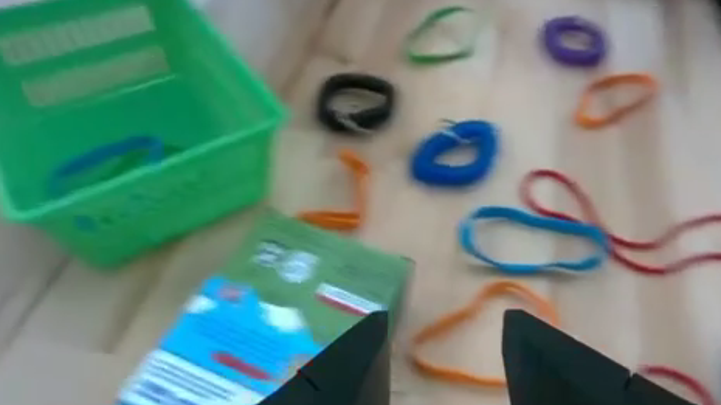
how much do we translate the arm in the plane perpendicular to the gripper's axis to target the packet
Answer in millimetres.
left: 66 millimeters; down: 39 millimeters
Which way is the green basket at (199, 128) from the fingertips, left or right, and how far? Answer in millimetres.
left: 129 millimeters
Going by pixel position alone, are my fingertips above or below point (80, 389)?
above
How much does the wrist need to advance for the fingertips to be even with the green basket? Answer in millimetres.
around 195 millimeters
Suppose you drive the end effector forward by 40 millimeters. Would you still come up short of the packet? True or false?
true
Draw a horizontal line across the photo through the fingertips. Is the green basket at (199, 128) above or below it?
above
